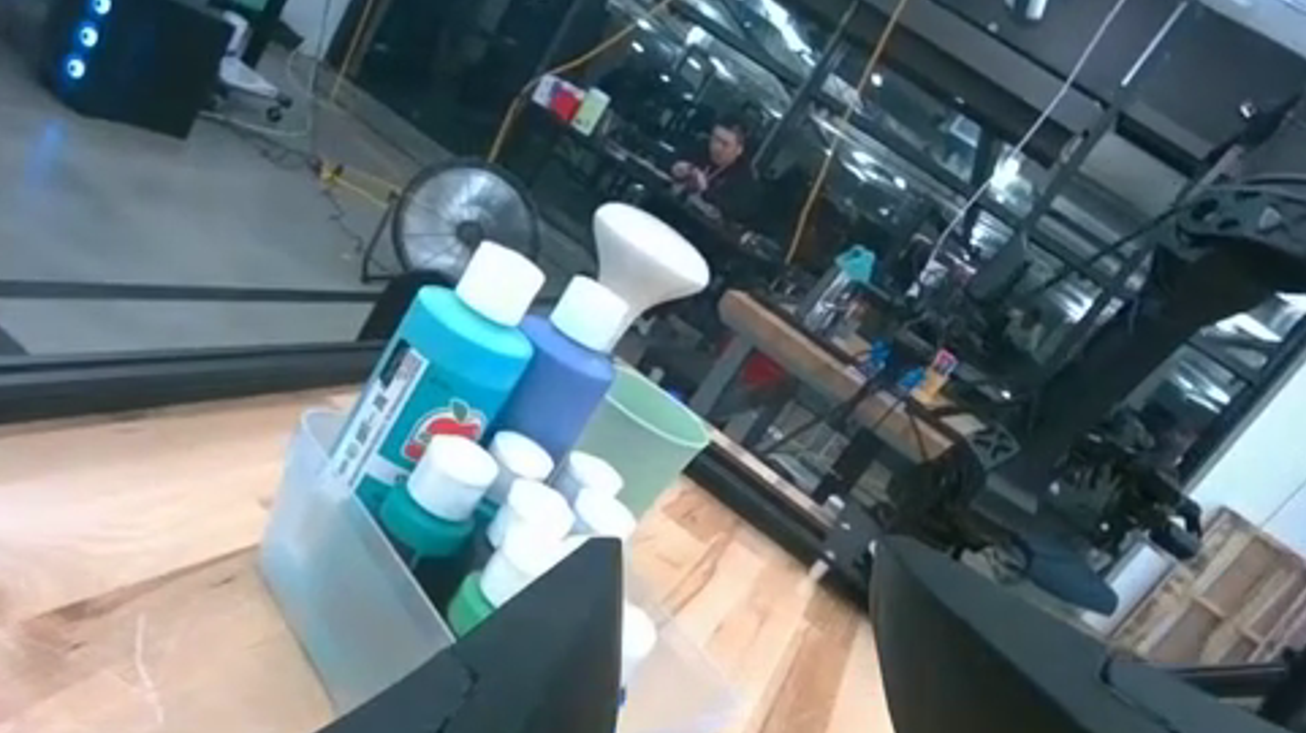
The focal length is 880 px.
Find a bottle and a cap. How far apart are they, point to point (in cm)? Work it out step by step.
Bottle: pixel (571, 373), depth ~ 36.1 cm
Cap: pixel (498, 289), depth ~ 33.0 cm
Offset in the image plane ~ 3.8 cm
Depth offset = 36.1 - 33.0 = 3.1 cm
Distance = sqrt(offset in the image plane**2 + depth offset**2) = sqrt(3.8**2 + 3.1**2) = 4.9 cm
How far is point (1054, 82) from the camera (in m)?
4.08
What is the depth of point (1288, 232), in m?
0.54
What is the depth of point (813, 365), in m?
2.03
